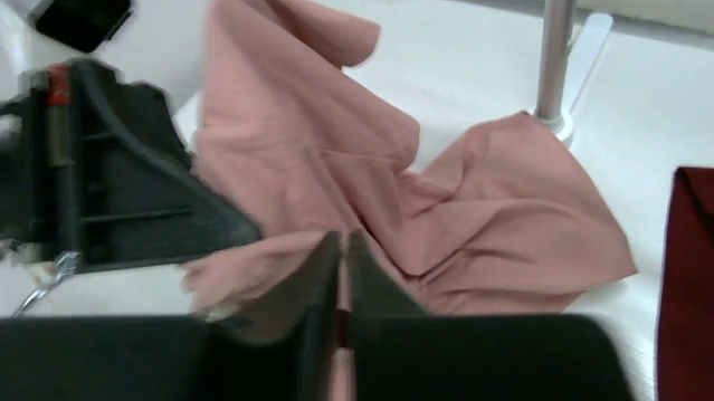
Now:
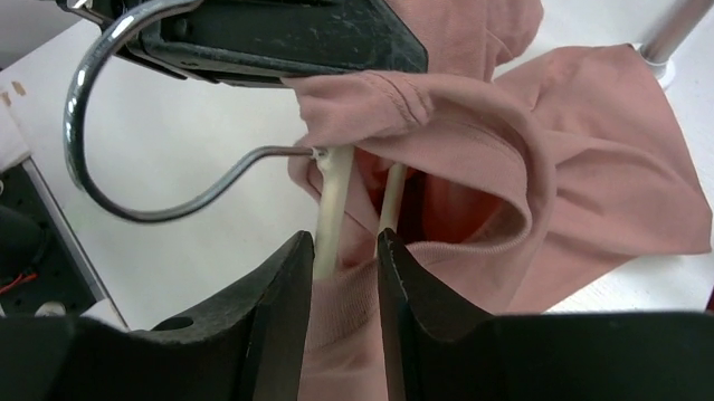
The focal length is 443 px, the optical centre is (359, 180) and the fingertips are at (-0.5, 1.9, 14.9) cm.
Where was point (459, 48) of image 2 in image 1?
[304, 205]
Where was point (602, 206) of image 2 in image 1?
[531, 255]
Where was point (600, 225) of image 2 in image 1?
[535, 272]
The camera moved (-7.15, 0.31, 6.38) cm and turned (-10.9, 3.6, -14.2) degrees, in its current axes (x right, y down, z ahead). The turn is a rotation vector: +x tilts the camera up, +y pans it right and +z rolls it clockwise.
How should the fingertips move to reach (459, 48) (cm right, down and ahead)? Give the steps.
Same point in image 1: (304, 205)
Lens distortion: small
Corrected for the turn = (304, 205) rotated by (10.9, -3.6, 14.2) degrees = (281, 103)
Shift in x = 281 - 459 = -178 px
Pixels from centre = 281 - 359 = -78 px
Depth = (focal length · move right - pixels from centre · move ahead) / shift = (443 · (-7.15) - (-78) · 6.38) / (-178) = (-3167.45 - (-497.64)) / (-178) = -2669.81 / (-178) = 15.0 cm
Right of the camera = (x - centre x) · depth / focal length = (459 - 359) · 15.0 / 443 = 3.4 cm
Down from the camera = (y - centre y) · depth / focal length = (48 - 180) · 15.0 / 443 = -4.5 cm
Offset = (right, down, depth) - fingertips = (3.4, -4.5, 15.0) - (-0.5, 1.9, 14.9) = (3.9, -6.4, 0.1) cm
Between the fingers? no
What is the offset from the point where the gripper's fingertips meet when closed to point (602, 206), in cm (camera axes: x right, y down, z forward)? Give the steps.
Same point in image 1: (531, 255)
Lens distortion: small
Corrected for the turn = (531, 255) rotated by (10.9, -3.6, 14.2) degrees = (484, 205)
Shift in x = 484 - 602 = -118 px
Pixels from centre = 484 - 359 = 125 px
Depth = (focal length · move right - pixels from centre · move ahead) / shift = (443 · (-7.15) - 125 · 6.38) / (-118) = (-3167.45 - 797.5) / (-118) = -3964.95 / (-118) = 33.6 cm
Right of the camera ≈ 18.6 cm
Down from the camera ≈ 1.9 cm
Offset = (right, down, depth) - fingertips = (18.6, 1.9, 33.6) - (-0.5, 1.9, 14.9) = (19.1, 0.0, 18.7) cm
Between the fingers? no
